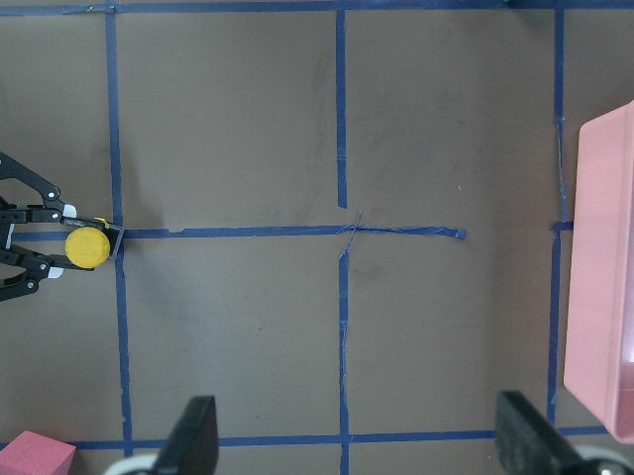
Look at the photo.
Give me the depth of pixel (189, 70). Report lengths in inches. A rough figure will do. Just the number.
19
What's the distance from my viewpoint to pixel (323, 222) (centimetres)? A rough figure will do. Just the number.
50
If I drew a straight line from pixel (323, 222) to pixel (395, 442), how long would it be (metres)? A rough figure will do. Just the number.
0.26
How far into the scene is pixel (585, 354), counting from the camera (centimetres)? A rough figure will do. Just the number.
47
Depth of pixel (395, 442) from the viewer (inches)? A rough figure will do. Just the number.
20
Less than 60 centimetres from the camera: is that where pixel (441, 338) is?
Yes
